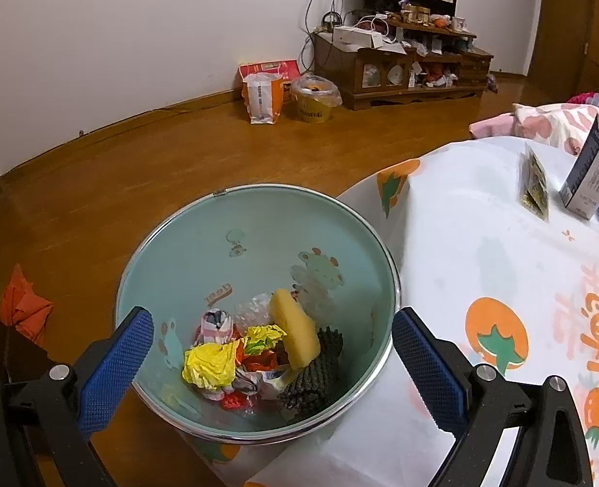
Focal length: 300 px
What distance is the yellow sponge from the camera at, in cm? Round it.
29 centimeters
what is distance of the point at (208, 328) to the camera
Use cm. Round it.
29 centimeters
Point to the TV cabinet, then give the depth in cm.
(402, 64), 155 centimeters
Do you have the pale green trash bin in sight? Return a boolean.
true
